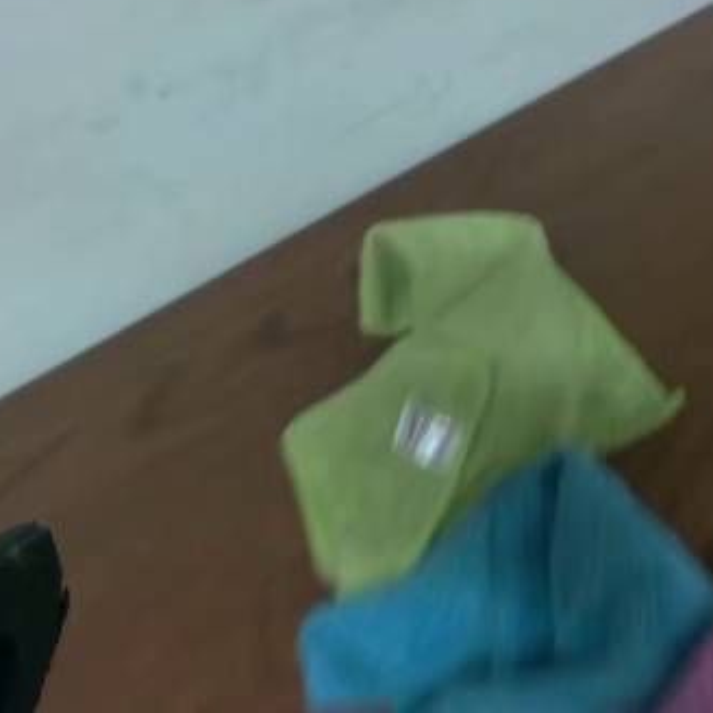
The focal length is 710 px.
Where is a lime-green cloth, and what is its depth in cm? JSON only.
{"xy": [511, 364], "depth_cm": 34.8}
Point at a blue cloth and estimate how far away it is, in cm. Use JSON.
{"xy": [555, 605], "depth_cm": 27.7}
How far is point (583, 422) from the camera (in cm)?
35.4
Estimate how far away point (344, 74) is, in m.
0.488
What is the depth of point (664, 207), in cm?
45.6
